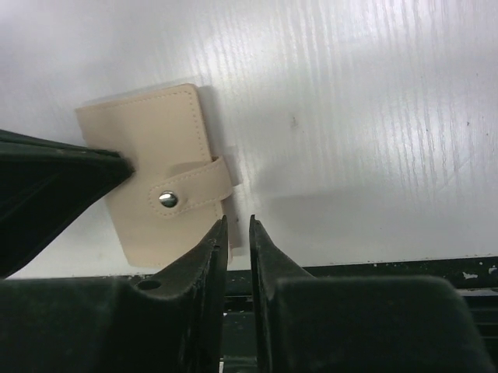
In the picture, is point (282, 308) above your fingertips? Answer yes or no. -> No
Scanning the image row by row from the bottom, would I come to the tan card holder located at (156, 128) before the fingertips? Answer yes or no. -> No
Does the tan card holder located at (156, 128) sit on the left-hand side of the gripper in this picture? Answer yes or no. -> Yes
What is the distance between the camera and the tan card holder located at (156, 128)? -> 16.8 centimetres
